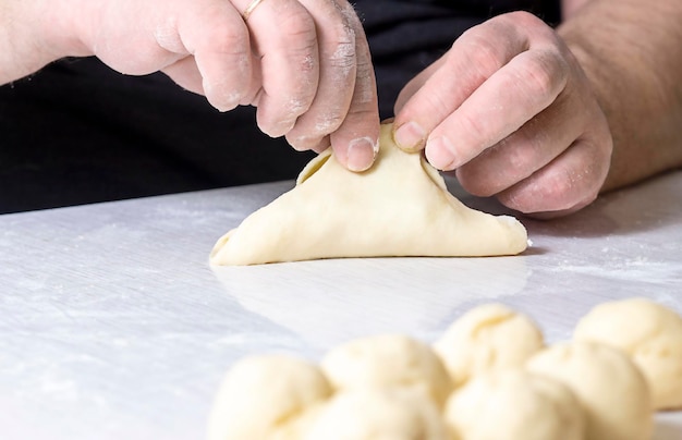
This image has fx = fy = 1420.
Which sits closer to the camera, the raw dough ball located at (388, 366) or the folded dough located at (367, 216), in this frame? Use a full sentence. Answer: The raw dough ball located at (388, 366) and the folded dough located at (367, 216) differ in depth, and the closer of them is the raw dough ball.
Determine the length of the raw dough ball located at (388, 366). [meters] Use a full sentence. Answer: The true length of the raw dough ball located at (388, 366), not its pixel size, is 0.046 meters.
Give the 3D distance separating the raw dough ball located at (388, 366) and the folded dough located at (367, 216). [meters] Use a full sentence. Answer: The actual distance between the raw dough ball located at (388, 366) and the folded dough located at (367, 216) is close to 0.260 meters.
